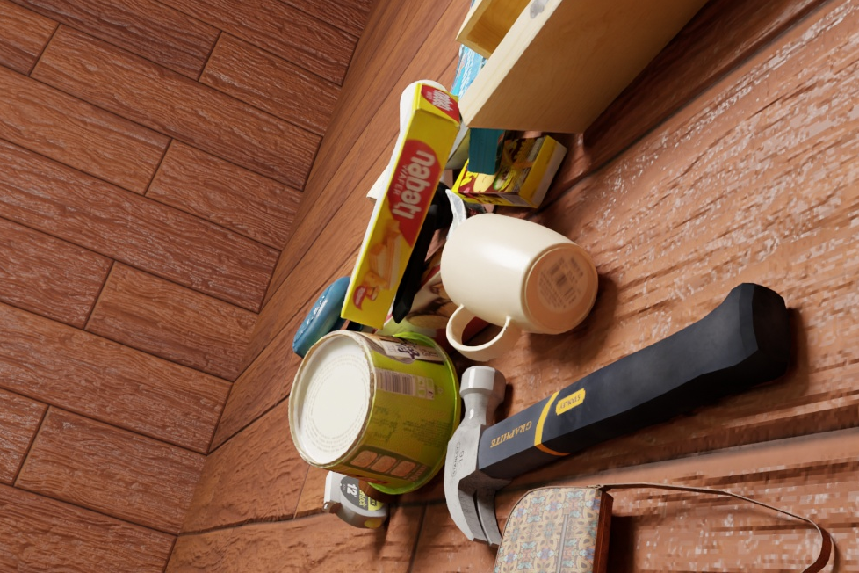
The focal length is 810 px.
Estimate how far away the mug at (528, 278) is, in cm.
58.1
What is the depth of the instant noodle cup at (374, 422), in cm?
71.2
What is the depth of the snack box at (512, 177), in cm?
77.0
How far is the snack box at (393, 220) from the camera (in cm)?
70.5
